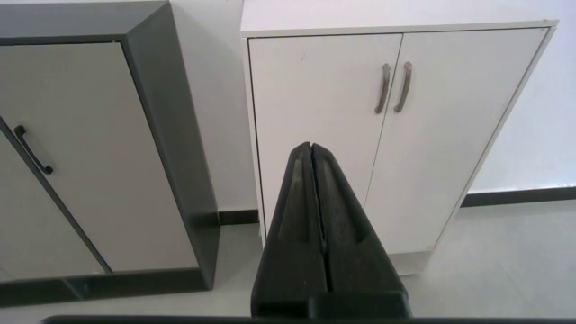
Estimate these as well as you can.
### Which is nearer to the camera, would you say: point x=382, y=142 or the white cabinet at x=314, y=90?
The white cabinet at x=314, y=90.

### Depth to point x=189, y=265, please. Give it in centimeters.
79.1 centimeters.

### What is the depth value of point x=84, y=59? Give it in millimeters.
442 millimeters.

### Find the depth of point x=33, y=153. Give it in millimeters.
538 millimeters.

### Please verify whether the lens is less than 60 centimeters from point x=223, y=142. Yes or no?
No.

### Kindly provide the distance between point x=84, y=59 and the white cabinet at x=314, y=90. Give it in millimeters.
360 millimeters.

